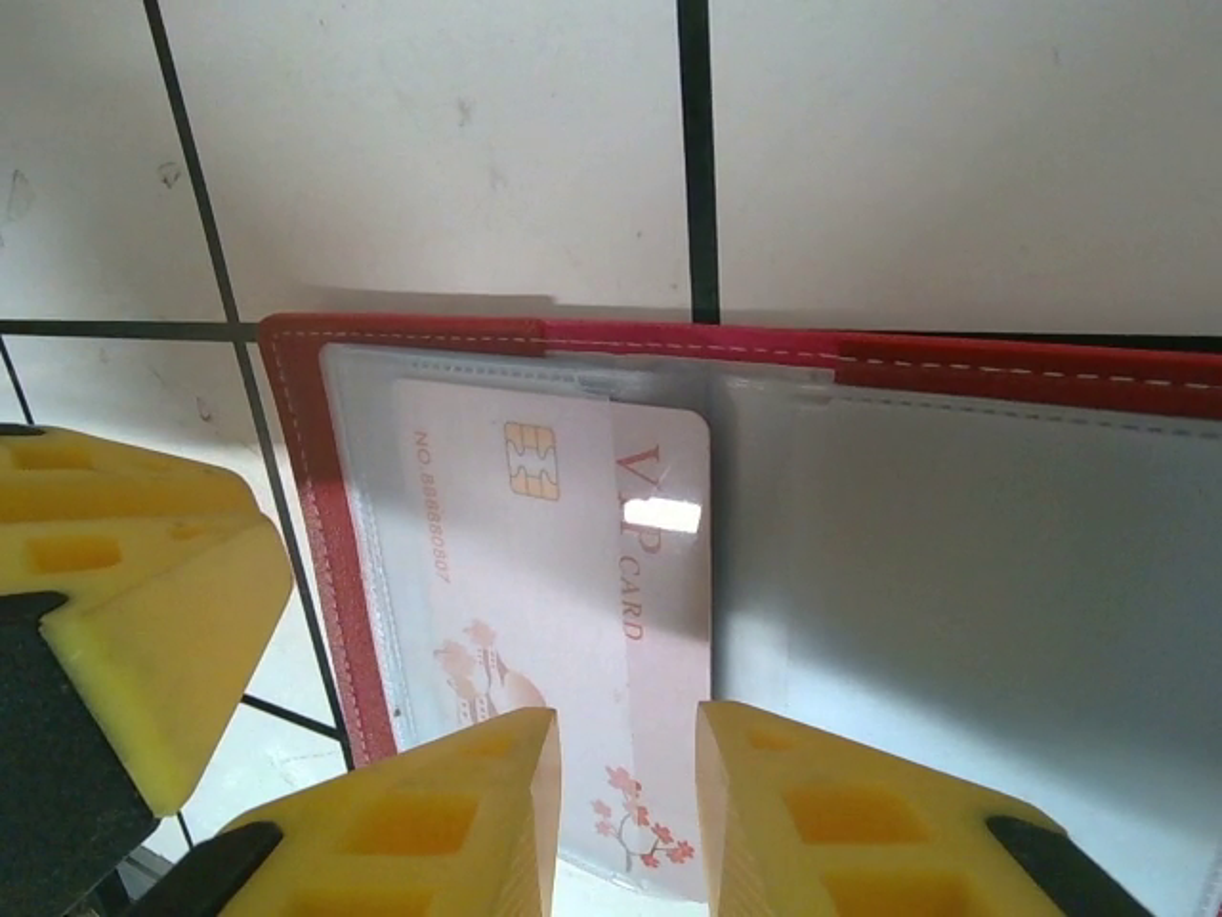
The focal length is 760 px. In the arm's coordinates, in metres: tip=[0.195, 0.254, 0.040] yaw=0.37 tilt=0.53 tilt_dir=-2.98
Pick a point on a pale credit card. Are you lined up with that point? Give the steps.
Pale credit card: at (558, 511)
Going straight down, the gripper lands at: (689, 666)
Gap right in the image: about -0.020 m
Gap up in the image: about 0.021 m
Image right, in the arm's axes = (cos(yaw), sin(yaw)) = (cos(0.37), sin(0.37)) = (0.932, 0.362)
Image up, in the arm's axes = (-sin(yaw), cos(yaw)) = (-0.362, 0.932)
Move = gap right * image right + gap up * image up = -0.020 * (0.932, 0.362) + 0.021 * (-0.362, 0.932) = (-0.026, 0.012) m
Target = tip + move = (0.195, 0.254) + (-0.026, 0.012) = (0.169, 0.266) m
Length of the move = sqrt((-0.026)^2 + 0.012^2) = 0.029 m
Lined up (within 0.02 m)? 0.029 >= 0.02, so no
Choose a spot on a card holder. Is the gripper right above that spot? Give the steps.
Card holder: at (969, 549)
Going straight down, the gripper lands at: (689, 666)
Gap right in the image: about 0.033 m
Gap up in the image: about 0.022 m
Image right, in the arm's axes = (cos(yaw), sin(yaw)) = (cos(0.37), sin(0.37)) = (0.932, 0.362)
Image up, in the arm's axes = (-sin(yaw), cos(yaw)) = (-0.362, 0.932)
Move = gap right * image right + gap up * image up = 0.033 * (0.932, 0.362) + 0.022 * (-0.362, 0.932) = (0.023, 0.032) m
Target = tip + move = (0.195, 0.254) + (0.023, 0.032) = (0.218, 0.286) m
Length of the move = sqrt(0.023^2 + 0.032^2) = 0.039 m
Lined up (within 0.02 m)? 0.039 >= 0.02, so no
